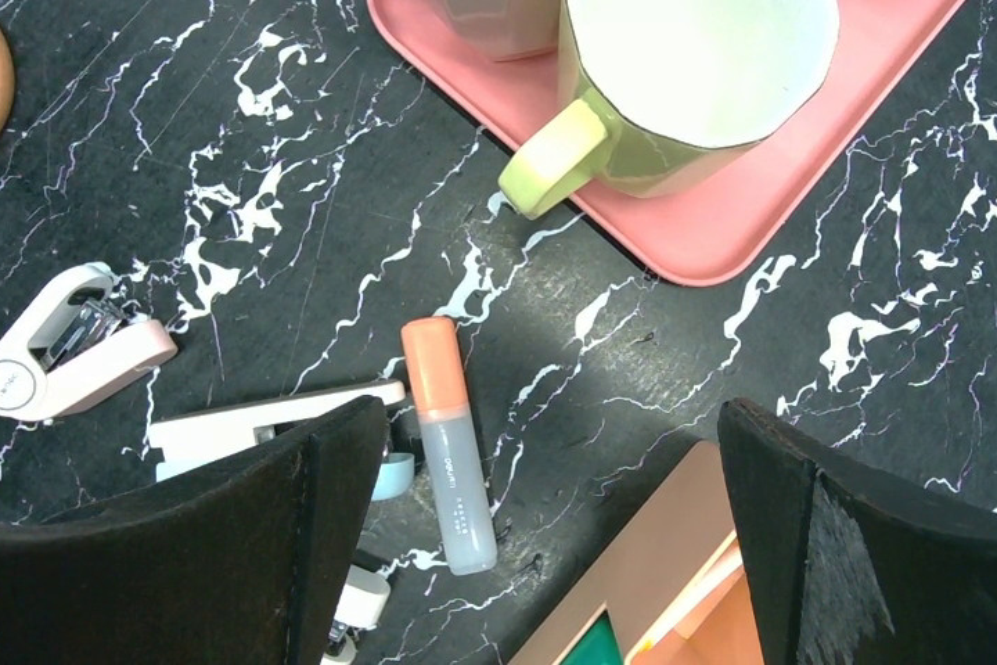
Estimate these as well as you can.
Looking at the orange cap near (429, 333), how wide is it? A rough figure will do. 1 in
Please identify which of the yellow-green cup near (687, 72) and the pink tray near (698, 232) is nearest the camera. The yellow-green cup
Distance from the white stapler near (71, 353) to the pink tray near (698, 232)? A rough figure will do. 11 in
